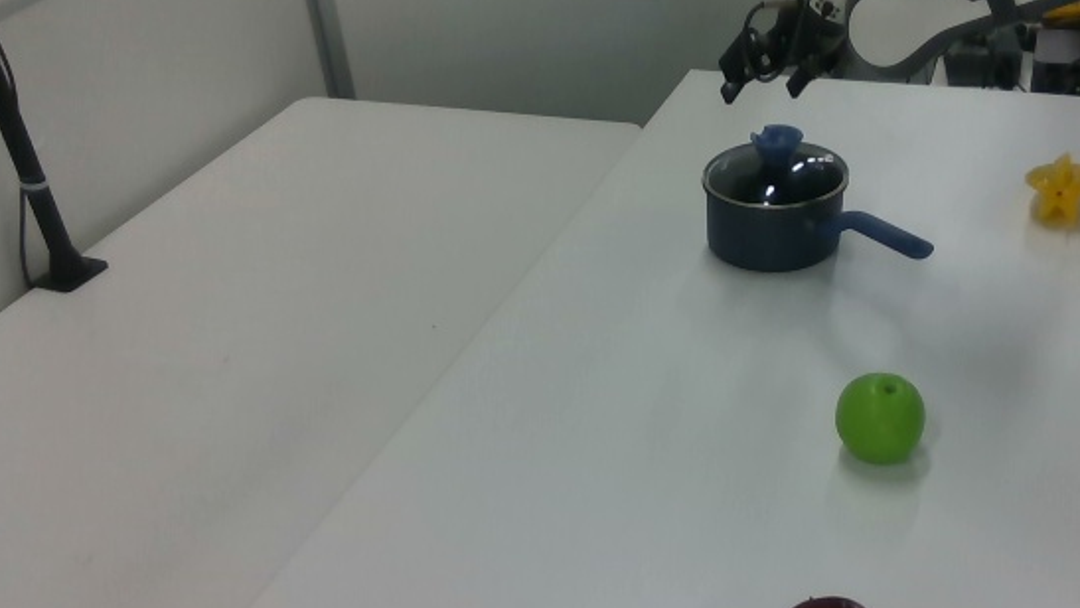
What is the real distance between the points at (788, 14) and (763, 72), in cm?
7.4
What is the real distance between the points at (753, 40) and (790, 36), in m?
0.039
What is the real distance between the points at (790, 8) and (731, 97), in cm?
13.2
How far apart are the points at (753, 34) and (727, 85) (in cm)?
8.1
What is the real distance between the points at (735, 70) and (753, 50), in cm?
3.4
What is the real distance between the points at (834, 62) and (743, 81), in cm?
11.6
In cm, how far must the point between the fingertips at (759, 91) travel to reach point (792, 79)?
4.5
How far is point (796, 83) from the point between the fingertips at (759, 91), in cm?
4.6
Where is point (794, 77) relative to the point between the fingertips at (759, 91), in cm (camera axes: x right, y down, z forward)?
4.2, -1.8, 0.8
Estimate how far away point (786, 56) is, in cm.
130.0
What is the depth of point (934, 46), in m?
1.071
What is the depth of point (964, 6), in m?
1.033
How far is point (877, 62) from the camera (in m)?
1.104
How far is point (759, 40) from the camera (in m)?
1.275
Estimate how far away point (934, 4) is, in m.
1.046
